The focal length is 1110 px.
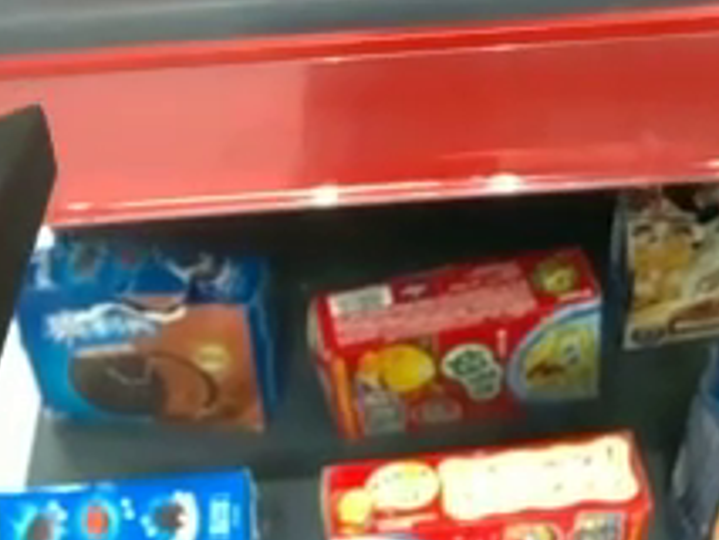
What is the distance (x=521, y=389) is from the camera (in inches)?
25.10

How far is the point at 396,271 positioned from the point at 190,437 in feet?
0.522

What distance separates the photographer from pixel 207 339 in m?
0.609

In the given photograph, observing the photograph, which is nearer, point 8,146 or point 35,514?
point 8,146

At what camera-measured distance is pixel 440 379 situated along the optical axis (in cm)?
61.8

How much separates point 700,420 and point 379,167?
31.6cm

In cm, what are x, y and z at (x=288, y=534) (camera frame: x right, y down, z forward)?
(-3.7, 14.6, 61.2)

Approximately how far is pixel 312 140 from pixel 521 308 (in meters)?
0.363

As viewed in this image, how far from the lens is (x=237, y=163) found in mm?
252

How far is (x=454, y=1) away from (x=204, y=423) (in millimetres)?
455

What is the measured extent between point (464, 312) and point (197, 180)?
356mm

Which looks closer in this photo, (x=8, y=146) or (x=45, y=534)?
(x=8, y=146)

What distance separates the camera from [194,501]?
523mm

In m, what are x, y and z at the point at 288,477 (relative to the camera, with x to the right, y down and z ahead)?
(-0.039, 0.120, 0.640)

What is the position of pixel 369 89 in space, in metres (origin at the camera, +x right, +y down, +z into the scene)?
(0.003, -0.040, 0.244)

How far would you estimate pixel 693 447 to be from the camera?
0.527 m

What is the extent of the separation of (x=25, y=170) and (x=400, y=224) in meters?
0.527

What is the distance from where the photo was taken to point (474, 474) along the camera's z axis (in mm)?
529

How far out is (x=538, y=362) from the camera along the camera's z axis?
0.622 meters

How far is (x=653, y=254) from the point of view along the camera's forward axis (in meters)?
0.611
